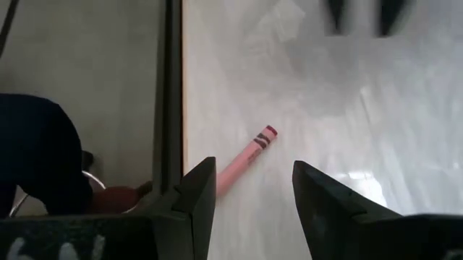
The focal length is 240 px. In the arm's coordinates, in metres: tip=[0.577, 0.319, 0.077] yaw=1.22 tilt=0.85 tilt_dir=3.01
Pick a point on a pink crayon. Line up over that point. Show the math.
Pink crayon: at (232, 172)
Spot straight below the gripper: (268, 195)
Gap right in the picture ≈ -0.022 m
Gap up in the picture ≈ 0.014 m
Picture right, in the arm's axes = (cos(yaw), sin(yaw)) = (cos(1.22), sin(1.22)) = (0.344, 0.939)
Picture up, in the arm's axes = (-sin(yaw), cos(yaw)) = (-0.939, 0.344)
Move = gap right × picture right + gap up × picture up = -0.022 × (0.344, 0.939) + 0.014 × (-0.939, 0.344) = (-0.021, -0.016) m
Goal = tip + move = (0.577, 0.319) + (-0.021, -0.016) = (0.556, 0.303) m
Distance to move = √((-0.021)² + (-0.016)²) = 0.026 m
Lined up before the move (within 0.02 m)? 0.026 ≥ 0.02, so no
